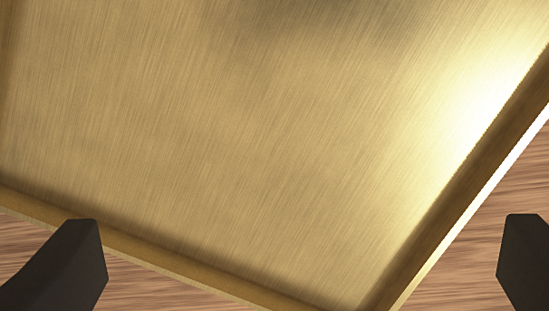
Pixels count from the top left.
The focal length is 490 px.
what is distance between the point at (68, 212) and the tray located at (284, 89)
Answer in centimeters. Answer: 14.2cm
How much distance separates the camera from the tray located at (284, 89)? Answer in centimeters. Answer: 22.3cm
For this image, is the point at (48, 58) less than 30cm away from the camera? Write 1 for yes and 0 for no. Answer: 1
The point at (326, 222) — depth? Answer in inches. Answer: 10.1in
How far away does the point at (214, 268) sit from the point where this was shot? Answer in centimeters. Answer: 28.1cm
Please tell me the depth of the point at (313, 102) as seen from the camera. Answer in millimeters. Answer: 224mm
